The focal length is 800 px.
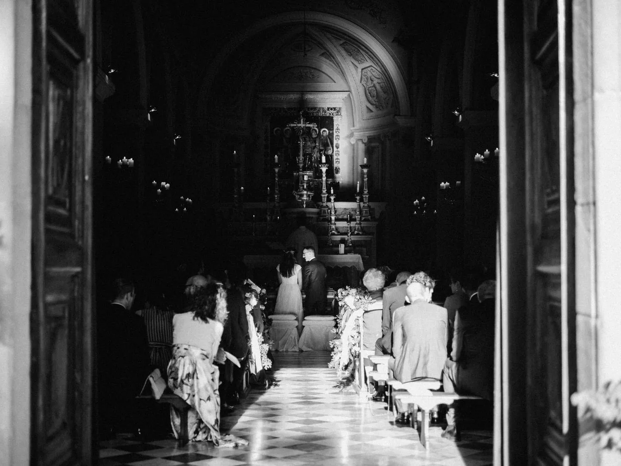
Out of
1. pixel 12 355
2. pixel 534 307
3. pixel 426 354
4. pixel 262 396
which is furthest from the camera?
pixel 262 396

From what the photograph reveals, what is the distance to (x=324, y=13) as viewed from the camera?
21021mm

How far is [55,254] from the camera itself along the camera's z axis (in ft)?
12.6

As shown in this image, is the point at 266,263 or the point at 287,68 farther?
the point at 287,68

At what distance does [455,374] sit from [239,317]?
273 centimetres

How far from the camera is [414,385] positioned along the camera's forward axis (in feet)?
23.6

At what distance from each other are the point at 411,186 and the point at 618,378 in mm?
18336

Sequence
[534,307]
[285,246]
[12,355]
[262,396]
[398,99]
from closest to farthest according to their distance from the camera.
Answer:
[12,355], [534,307], [262,396], [285,246], [398,99]

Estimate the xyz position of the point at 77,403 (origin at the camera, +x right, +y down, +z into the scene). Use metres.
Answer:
(-1.21, 0.88, 4.17)

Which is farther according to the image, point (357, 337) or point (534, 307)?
point (357, 337)

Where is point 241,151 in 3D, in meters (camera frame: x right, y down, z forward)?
(-1.97, -2.33, 22.85)

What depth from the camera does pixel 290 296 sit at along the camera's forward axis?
46.7 ft

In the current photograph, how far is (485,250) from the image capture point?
1544 cm

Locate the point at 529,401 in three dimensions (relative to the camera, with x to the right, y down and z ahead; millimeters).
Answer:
(1129, 868, 4157)

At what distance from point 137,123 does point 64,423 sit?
476 inches

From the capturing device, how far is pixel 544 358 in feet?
13.2

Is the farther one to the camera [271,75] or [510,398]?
[271,75]

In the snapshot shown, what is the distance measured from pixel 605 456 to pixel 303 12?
19.1 meters

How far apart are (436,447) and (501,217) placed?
332 cm

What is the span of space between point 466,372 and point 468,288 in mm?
2237

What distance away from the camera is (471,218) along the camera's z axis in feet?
50.4

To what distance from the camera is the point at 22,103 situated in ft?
11.2

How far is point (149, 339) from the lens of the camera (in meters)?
7.86
